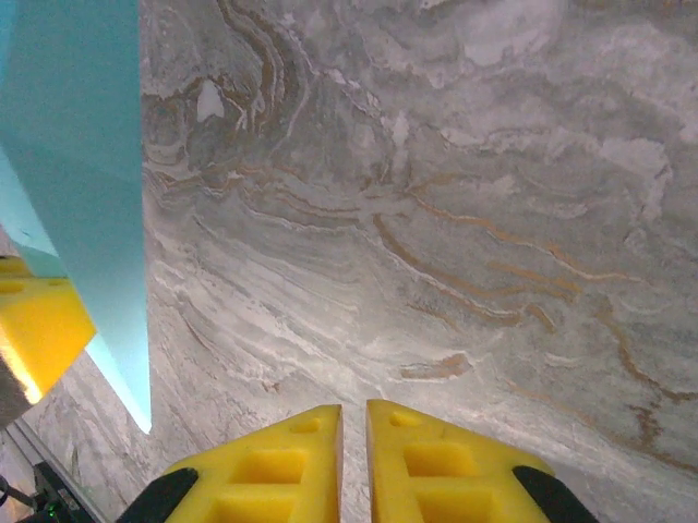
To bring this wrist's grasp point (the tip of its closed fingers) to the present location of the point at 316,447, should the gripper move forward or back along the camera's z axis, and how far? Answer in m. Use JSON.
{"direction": "back", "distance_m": 0.023}

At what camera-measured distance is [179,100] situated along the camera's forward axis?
0.672ft

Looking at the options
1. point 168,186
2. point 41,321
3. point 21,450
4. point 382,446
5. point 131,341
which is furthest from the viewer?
point 21,450

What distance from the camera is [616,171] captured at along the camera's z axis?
0.299 feet

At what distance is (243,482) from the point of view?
0.073 meters

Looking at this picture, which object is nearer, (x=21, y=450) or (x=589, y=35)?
(x=589, y=35)

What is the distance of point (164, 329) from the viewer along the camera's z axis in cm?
23.9

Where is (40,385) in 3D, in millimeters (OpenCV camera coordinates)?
(-94, 37, 128)

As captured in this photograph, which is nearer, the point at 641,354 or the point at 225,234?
the point at 641,354

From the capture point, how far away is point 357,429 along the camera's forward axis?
14.9 cm

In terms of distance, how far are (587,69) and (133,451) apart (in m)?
0.328

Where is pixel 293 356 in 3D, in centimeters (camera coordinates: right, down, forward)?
(-2.2, 3.7, 16.7)

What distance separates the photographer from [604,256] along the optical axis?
94 millimetres

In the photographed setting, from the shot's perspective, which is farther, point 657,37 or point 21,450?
point 21,450

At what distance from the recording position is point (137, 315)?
0.530ft

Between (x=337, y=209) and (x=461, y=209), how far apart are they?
0.046 m

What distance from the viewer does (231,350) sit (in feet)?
0.643

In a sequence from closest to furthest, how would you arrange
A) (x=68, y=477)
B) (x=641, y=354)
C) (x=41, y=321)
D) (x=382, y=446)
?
(x=382, y=446) < (x=641, y=354) < (x=41, y=321) < (x=68, y=477)

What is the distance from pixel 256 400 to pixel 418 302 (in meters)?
0.098

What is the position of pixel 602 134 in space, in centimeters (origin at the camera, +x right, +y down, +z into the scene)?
(5.5, -2.8, 9.2)

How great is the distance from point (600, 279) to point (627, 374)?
0.071 ft

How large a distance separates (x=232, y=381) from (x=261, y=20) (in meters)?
0.154

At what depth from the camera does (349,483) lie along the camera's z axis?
6.06 inches

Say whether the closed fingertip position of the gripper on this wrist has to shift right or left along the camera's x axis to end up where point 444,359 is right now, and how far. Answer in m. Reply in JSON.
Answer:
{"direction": "right", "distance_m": 0.026}

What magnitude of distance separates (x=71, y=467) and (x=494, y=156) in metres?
0.467

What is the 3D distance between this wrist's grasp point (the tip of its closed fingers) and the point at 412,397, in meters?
0.043

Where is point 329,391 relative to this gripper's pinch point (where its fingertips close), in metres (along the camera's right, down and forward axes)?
(-0.009, 0.012, 0.063)
